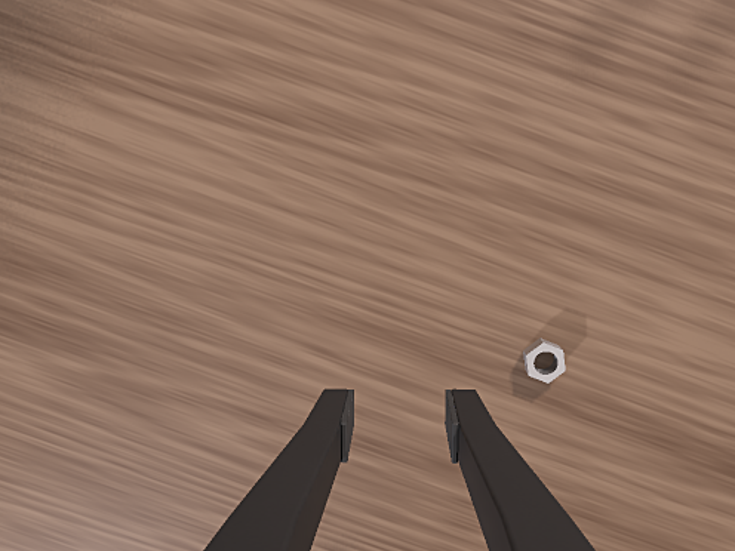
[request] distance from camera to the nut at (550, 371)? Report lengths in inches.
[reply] It's roughly 8.8 inches from the lens.
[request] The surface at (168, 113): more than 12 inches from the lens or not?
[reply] No
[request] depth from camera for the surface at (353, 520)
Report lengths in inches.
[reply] I'd estimate 9.5 inches.
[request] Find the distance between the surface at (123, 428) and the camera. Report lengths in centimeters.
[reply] It's 24.3 centimeters away.
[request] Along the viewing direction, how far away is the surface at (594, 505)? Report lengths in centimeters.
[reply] Somewhere near 23.4 centimeters.
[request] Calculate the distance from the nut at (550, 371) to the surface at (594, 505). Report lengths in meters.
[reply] Approximately 0.056 meters.
